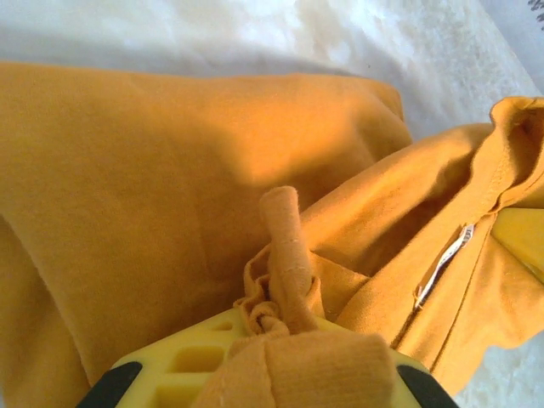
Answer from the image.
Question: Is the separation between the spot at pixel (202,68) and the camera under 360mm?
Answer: yep

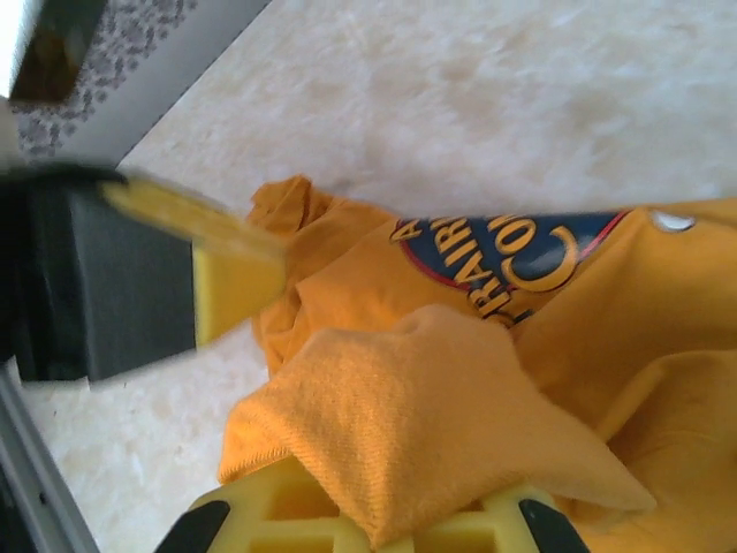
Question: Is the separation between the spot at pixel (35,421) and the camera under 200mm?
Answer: nope

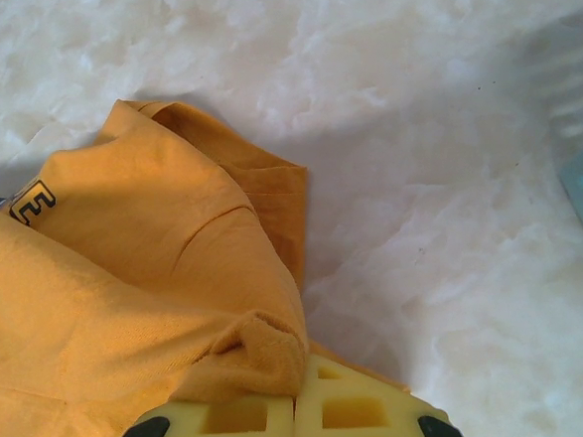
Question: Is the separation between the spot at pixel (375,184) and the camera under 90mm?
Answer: nope

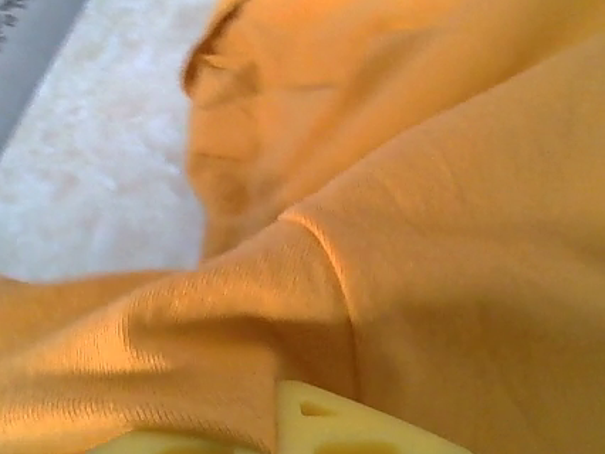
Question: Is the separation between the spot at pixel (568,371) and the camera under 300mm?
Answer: yep

